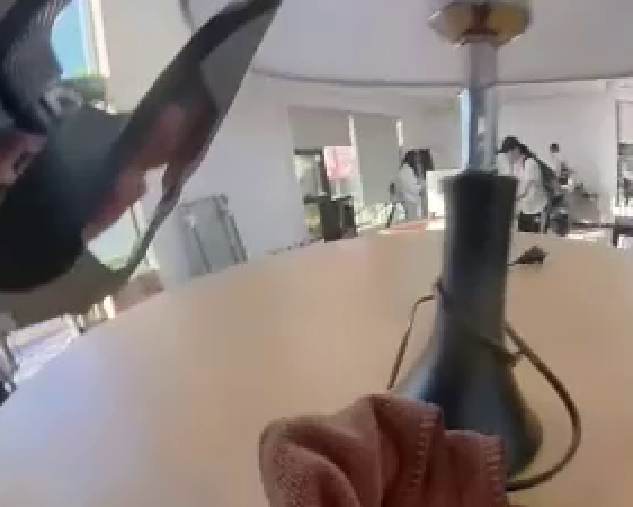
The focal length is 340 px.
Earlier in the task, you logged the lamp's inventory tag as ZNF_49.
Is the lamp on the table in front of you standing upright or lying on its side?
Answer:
The lamp is standing upright.
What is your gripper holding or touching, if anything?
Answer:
Apparently a reddish cloth
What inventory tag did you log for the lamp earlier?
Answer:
ZNF_49
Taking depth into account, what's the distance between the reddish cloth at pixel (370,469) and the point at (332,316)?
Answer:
29.5 centimeters
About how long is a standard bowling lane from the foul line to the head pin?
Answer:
About 18 metres (60 feet)
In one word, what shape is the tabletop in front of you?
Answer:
Round
